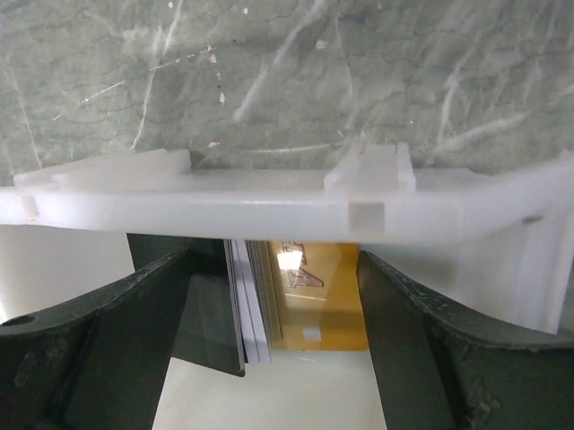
I'm trying to figure out if the point at (x=413, y=412) or the point at (x=439, y=35) is closer to the camera. Which? Tell me briefly.
Answer:
Closer: the point at (x=413, y=412)
What is the depth value of the point at (x=497, y=150) in centimetres? Tell me briefly.
Answer:
Somewhere near 12.7 cm.
How far is the point at (x=203, y=256) from where the picture was taken in centimetres? Tell me briefly.
Answer:
Looks like 15.1 cm.
How far is the point at (x=483, y=411) from me, looking through this camera in centimetres? Tell me briefly.
Answer:
Looks like 6.0 cm.
